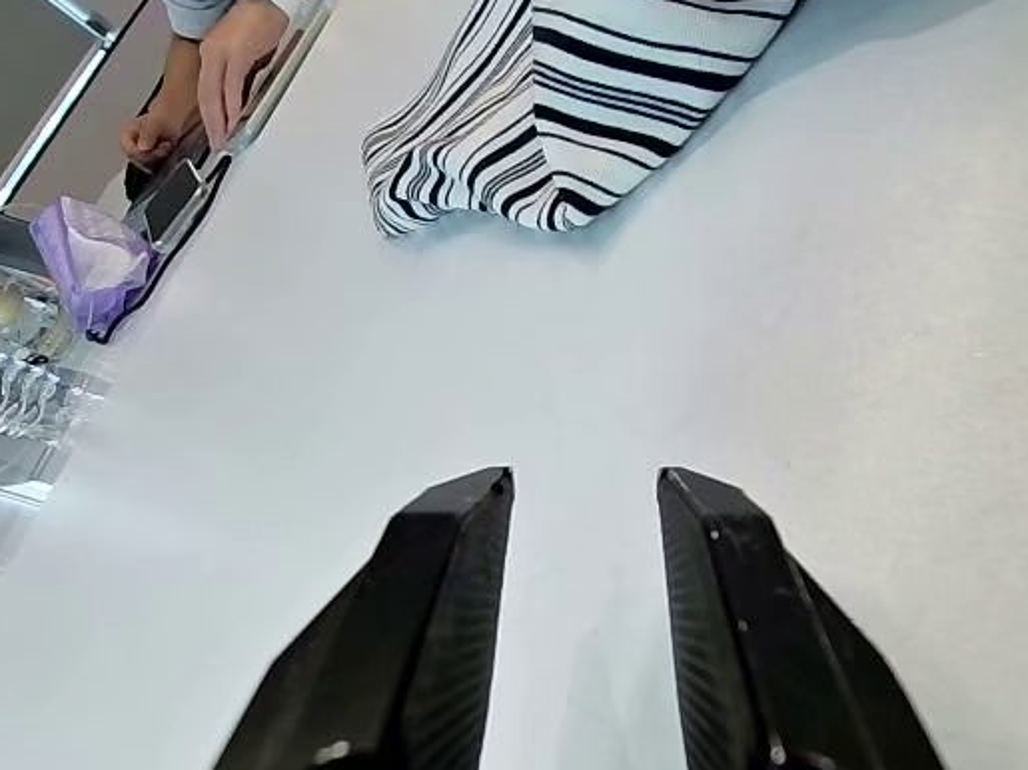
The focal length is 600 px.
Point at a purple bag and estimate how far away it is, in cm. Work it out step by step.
Position in the image: (84, 260)
Opposite edges: (40, 212), (131, 302)
Size in pixels = √((131 - 40)² + (302 - 212)²) = 128 px
Real size ≈ 11.5 cm
Depth = focal length · real size / size in pixels = 600 · 11.5 / 128 = 53.9 cm
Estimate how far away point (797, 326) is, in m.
0.141
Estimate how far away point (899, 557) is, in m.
0.109
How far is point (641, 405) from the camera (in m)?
0.159
